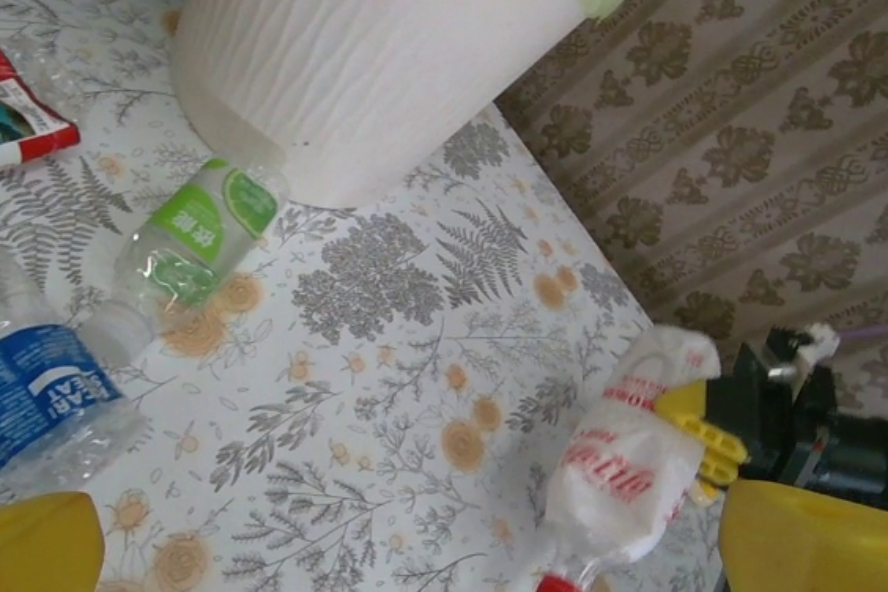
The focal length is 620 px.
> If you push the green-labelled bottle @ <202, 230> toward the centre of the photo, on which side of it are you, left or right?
left
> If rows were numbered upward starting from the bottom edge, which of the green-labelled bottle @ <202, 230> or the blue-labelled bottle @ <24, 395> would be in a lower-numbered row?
the blue-labelled bottle
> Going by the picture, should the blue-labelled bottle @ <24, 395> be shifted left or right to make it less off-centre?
right
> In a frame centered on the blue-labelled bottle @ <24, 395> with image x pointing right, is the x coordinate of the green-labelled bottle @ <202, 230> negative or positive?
positive
